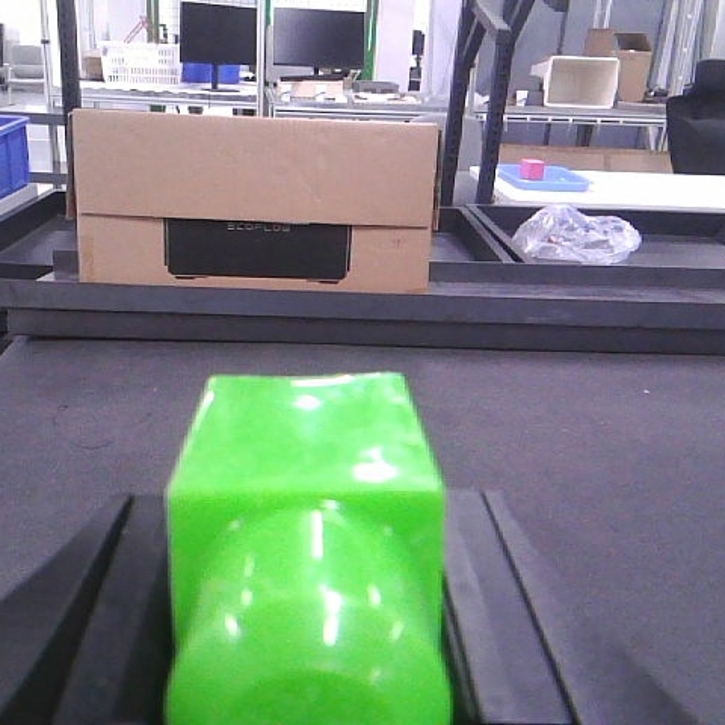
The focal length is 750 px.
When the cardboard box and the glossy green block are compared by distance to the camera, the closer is the glossy green block.
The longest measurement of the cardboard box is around 44.7 cm.
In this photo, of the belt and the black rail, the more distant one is the black rail.
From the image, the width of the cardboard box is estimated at 21.2 cm.
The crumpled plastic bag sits 167.0 cm from the camera.
